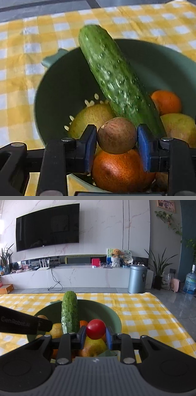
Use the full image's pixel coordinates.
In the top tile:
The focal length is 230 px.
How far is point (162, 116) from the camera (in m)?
0.243
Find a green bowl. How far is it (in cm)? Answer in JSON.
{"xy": [167, 60], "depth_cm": 28.7}
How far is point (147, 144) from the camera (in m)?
0.111
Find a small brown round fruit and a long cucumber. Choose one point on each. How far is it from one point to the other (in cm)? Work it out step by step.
Small brown round fruit: pixel (116, 139), depth ~ 14.2 cm
Long cucumber: pixel (118, 82), depth ~ 21.0 cm
Offset across the image ~ 3.4 cm
Depth offset = 21.0 - 14.2 = 6.8 cm
Total distance = sqrt(offset across the image**2 + depth offset**2) = sqrt(3.4**2 + 6.8**2) = 7.6 cm
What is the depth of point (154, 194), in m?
0.061
